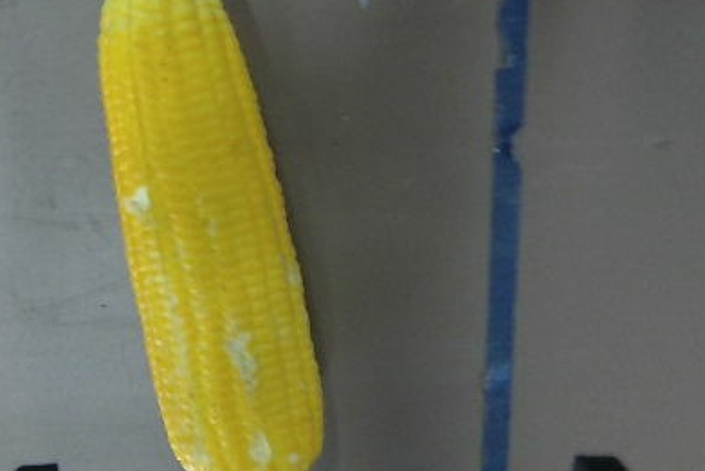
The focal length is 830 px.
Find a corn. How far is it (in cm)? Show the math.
Location: (213, 267)
Opposite edges: (120, 208), (275, 175)
Apparent size = sqrt((275 - 120)^2 + (208 - 175)^2) = 158 px
Actual size: about 4.7 cm
Distance = focal length * actual size / apparent size = 830 * 4.7 / 158 = 24.7 cm
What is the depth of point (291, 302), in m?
0.25
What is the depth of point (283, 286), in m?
0.25
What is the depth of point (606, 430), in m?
0.28
